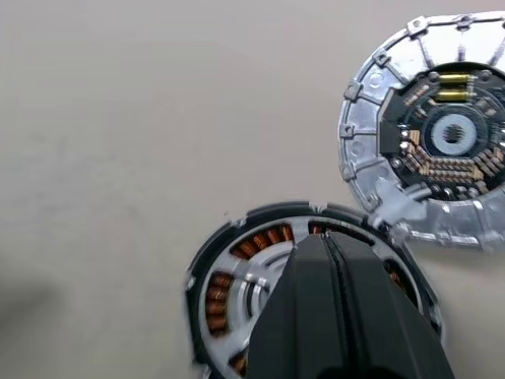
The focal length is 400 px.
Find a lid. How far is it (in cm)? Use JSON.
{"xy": [468, 130], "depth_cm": 15.8}
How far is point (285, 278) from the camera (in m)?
0.077
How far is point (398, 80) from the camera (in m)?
0.164
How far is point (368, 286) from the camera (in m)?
0.072
